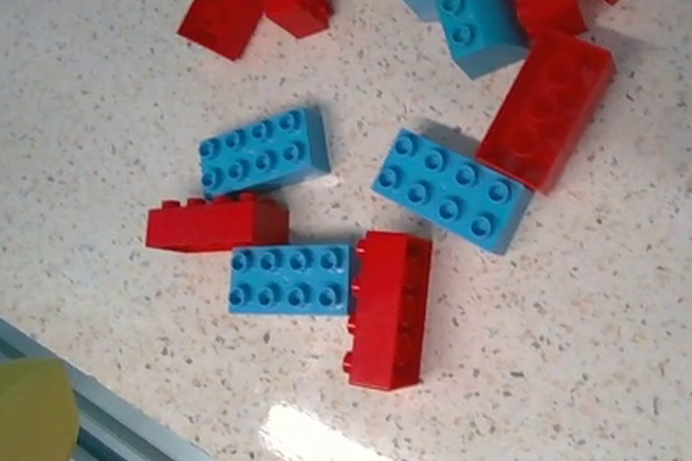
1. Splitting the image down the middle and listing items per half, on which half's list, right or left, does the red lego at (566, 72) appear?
right
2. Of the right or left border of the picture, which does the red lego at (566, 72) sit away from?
left
